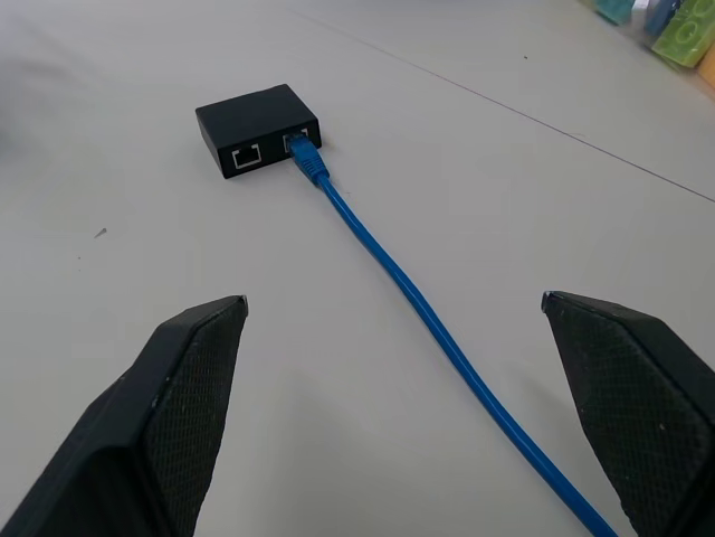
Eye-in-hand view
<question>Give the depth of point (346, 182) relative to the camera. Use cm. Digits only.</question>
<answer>22</answer>
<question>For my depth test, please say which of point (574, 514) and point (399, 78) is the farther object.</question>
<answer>point (399, 78)</answer>
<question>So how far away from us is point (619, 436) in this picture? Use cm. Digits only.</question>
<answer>7</answer>
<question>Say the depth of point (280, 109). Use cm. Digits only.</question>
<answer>24</answer>
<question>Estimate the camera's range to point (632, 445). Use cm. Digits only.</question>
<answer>7</answer>
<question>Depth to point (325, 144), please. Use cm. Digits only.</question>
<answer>24</answer>
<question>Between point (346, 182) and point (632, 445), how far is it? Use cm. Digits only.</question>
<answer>17</answer>
